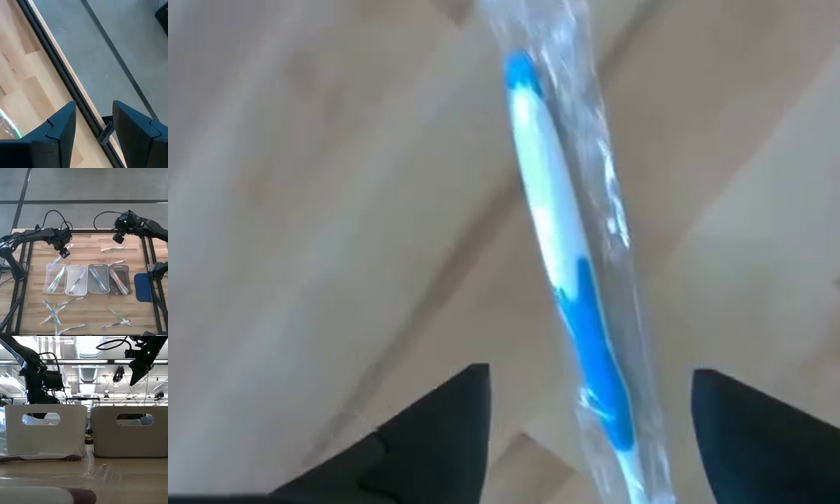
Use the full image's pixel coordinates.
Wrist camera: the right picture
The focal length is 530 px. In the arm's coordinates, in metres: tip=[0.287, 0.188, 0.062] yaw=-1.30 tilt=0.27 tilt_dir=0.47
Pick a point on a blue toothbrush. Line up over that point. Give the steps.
Blue toothbrush: pixel (565, 276)
Going straight down, the gripper lands at: (588, 349)
Offset right in the picture ≈ -0.007 m
Offset up in the picture ≈ 0.022 m
Picture right, in the arm's axes = (cos(yaw), sin(yaw)) = (cos(-1.30), sin(-1.30)) = (0.267, -0.964)
Picture up, in the arm's axes = (-sin(yaw), cos(yaw)) = (0.964, 0.267)
Move = offset right × picture right + offset up × picture up = -0.007 × (0.267, -0.964) + 0.022 × (0.964, 0.267) = (0.019, 0.013) m
New position = tip + move = (0.287, 0.188) + (0.019, 0.013) = (0.306, 0.201) m
Distance to move = √(0.019² + 0.013²) = 0.023 m
Lined up before moving (within 0.02 m)? 0.023 ≥ 0.02, so no
